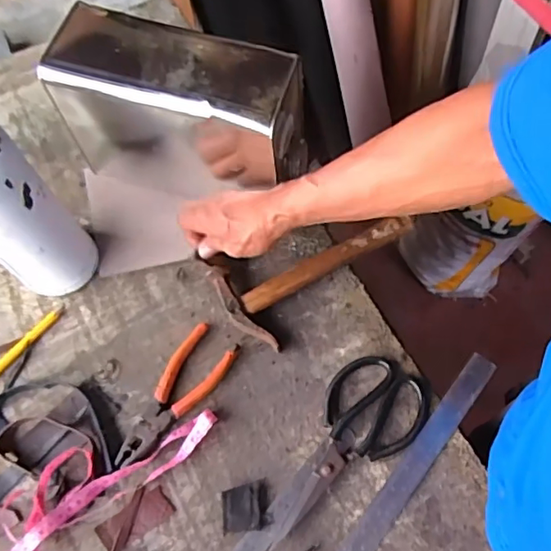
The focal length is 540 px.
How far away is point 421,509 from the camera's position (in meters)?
0.491

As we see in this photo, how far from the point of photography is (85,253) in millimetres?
663

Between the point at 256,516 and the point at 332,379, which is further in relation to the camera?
the point at 332,379

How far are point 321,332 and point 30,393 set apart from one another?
31.4cm

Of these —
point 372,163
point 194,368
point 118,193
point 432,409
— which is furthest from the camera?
point 118,193

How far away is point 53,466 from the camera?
21.96 inches

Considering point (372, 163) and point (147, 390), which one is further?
point (147, 390)

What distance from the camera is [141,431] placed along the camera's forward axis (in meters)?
0.561

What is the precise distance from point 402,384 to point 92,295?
367mm

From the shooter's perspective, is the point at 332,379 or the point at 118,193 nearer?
the point at 332,379

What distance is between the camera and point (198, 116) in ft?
1.877

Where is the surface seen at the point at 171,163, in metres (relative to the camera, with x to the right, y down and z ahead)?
(-0.121, -0.131, 0.735)

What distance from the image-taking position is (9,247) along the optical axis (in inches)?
22.31

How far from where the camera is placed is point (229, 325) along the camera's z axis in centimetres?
62.1

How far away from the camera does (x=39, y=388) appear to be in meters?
0.609

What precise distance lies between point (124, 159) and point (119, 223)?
8.4 cm

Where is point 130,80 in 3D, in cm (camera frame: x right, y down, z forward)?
(-12.9, -17.6, 57.7)

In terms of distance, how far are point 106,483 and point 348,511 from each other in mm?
244

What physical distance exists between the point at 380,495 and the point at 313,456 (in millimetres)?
79

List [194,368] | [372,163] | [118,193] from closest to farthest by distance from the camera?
[372,163] < [194,368] < [118,193]

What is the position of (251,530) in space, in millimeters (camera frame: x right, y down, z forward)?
(-23, 251, 503)

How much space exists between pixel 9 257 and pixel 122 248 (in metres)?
0.133

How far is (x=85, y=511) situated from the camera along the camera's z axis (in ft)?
1.758
